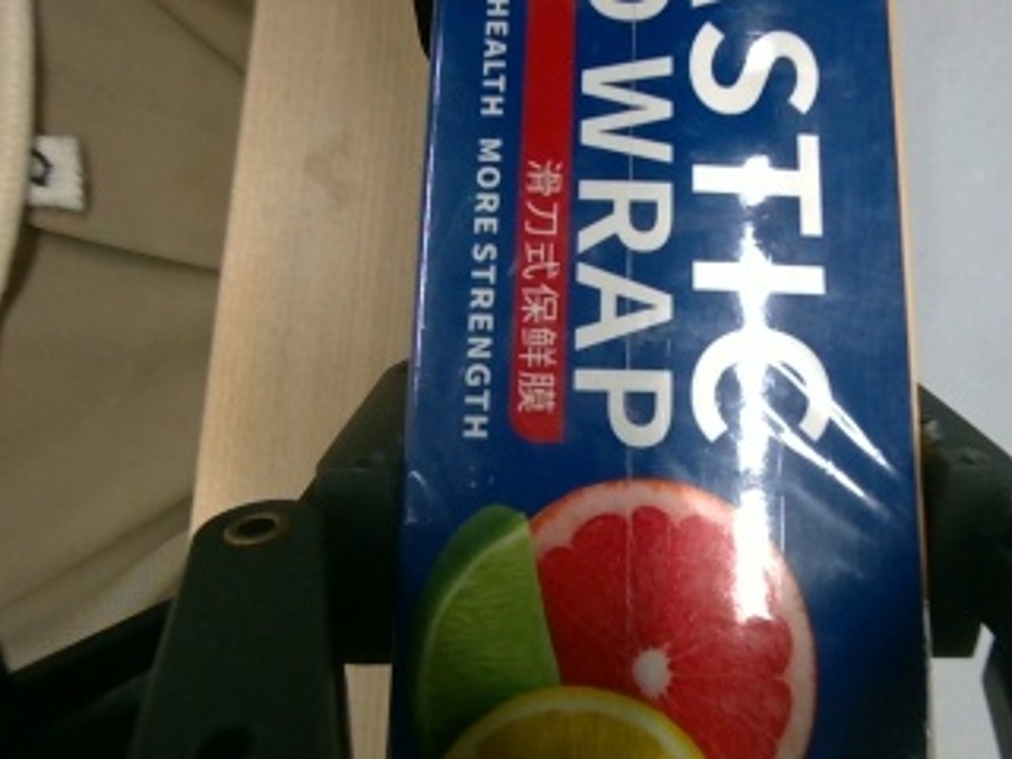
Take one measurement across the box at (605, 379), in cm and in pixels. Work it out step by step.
Actual size ≈ 5.0 cm
Endpoints: (412, 379), (909, 379)
Size in pixels = 909 - 412 = 497 px
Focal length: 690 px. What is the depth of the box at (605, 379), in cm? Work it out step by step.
Distance = focal length · actual size / size in pixels = 690 · 5.0 / 497 = 6.9 cm
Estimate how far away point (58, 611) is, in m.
0.162
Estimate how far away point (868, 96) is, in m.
0.072
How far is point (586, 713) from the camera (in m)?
0.064
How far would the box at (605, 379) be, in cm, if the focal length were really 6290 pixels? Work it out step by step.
Distance = focal length · actual size / size in pixels = 6290 · 5.0 / 497 = 63.3 cm
